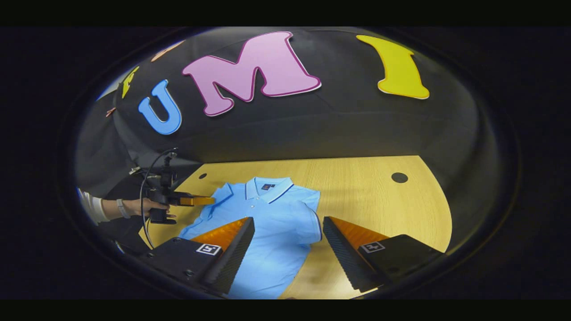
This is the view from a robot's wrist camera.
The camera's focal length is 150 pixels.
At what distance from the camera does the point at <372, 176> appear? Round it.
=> 41 centimetres
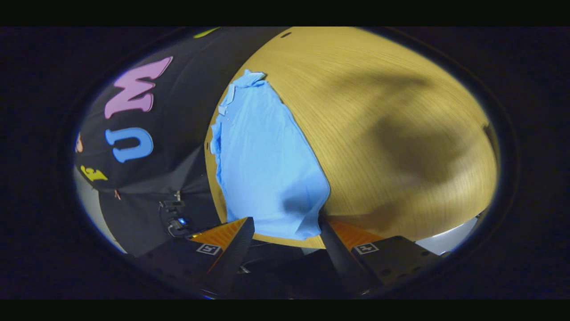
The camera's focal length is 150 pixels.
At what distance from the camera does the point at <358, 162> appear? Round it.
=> 14 centimetres
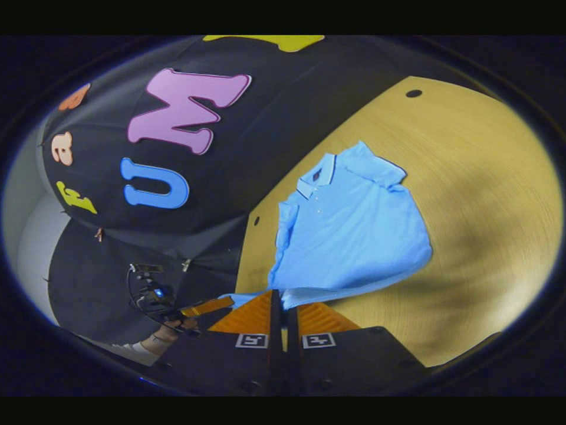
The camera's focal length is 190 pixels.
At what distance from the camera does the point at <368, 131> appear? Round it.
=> 40 centimetres
